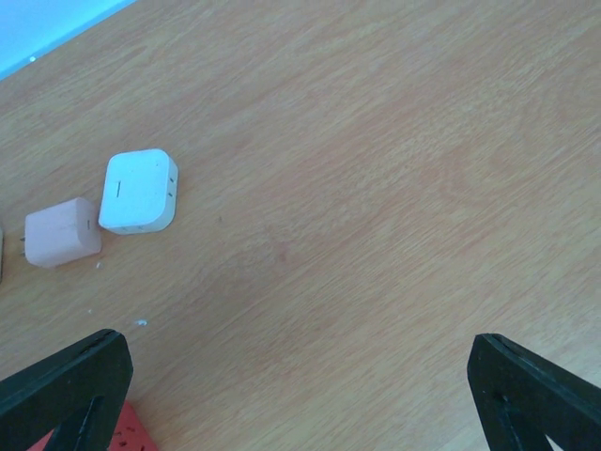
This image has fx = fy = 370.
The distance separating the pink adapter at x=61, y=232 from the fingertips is 0.241 meters.
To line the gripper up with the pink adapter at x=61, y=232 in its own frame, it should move 0.173 meters left and 0.049 meters down.
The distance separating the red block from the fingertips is 0.180 meters.
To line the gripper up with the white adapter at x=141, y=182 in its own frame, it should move 0.123 meters left and 0.023 meters down.
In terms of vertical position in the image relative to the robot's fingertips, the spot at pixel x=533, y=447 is further down.
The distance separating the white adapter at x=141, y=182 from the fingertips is 0.229 meters.
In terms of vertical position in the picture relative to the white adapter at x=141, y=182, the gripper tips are further down.
